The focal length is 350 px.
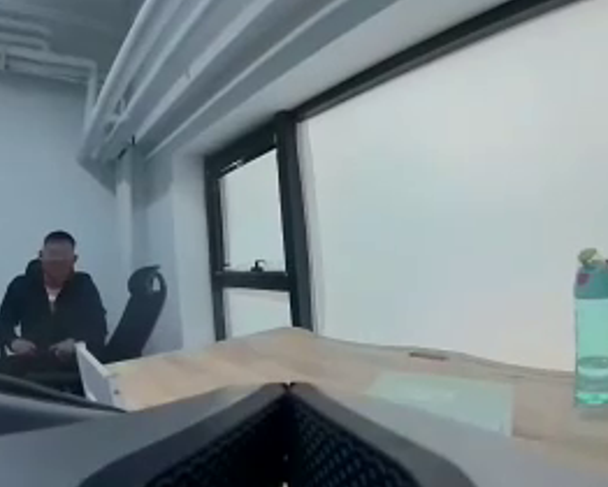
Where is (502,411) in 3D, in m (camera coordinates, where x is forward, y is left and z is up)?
(0.460, -0.292, -0.252)

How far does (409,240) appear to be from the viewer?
4.460ft

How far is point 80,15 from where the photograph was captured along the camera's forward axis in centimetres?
220.6

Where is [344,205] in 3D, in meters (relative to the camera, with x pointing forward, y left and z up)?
(1.612, -0.191, 0.177)

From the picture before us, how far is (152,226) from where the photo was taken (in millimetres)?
2616

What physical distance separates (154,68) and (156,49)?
0.099 meters

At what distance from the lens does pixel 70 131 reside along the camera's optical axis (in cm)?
263.3

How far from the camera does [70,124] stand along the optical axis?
2.634 meters

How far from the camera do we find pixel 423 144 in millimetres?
1275

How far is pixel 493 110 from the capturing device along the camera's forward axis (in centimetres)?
105.5

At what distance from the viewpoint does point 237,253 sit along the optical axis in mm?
2306

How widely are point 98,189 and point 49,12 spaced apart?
1.565 metres

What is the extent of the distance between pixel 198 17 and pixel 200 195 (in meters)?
1.380

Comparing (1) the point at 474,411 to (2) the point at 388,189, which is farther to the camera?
(2) the point at 388,189

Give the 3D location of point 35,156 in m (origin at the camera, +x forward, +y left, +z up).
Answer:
(2.430, 2.266, 0.698)

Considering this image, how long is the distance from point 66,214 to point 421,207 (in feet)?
9.139

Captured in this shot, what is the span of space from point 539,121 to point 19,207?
3358 millimetres

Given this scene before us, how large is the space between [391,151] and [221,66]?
0.979 m

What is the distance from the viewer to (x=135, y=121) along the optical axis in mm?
2098

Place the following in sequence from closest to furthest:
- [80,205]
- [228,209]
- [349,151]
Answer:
[349,151], [228,209], [80,205]

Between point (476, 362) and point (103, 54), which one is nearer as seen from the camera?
point (476, 362)

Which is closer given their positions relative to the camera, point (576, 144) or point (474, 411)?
point (474, 411)

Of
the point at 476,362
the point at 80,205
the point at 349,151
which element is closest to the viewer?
the point at 476,362
